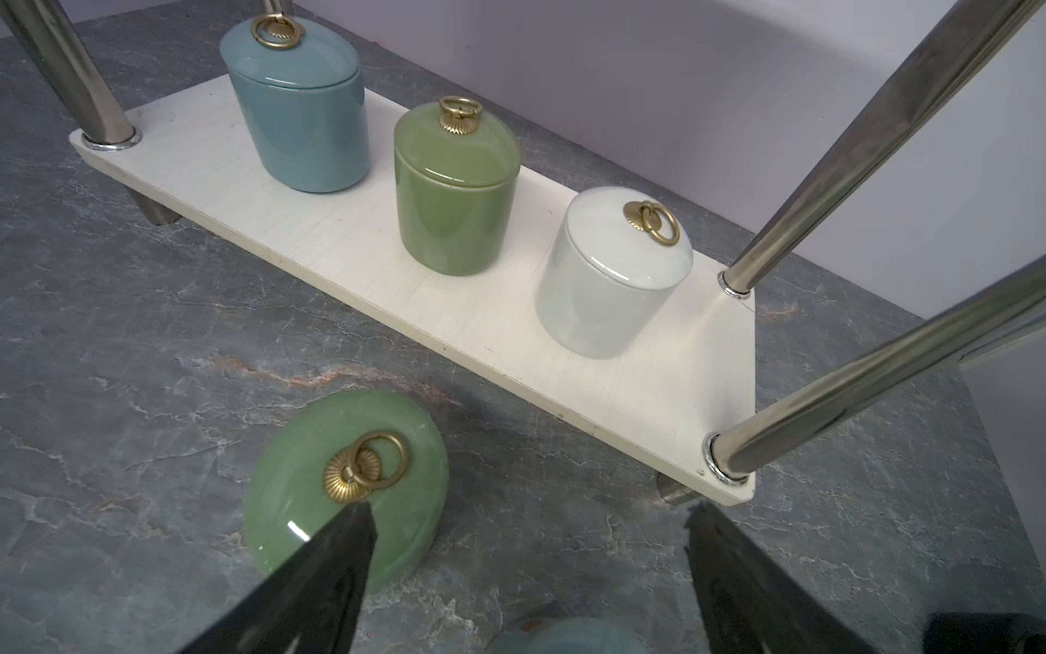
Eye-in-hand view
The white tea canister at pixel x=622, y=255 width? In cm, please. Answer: 6.8 centimetres
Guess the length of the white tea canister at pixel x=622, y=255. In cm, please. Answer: 9.8 centimetres
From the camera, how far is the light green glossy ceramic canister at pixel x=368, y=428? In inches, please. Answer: 6.5 inches
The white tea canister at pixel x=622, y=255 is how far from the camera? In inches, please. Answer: 7.4 inches
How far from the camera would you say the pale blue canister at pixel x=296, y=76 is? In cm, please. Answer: 21.1 centimetres
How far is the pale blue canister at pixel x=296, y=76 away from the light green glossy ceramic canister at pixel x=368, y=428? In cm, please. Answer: 19.3 centimetres
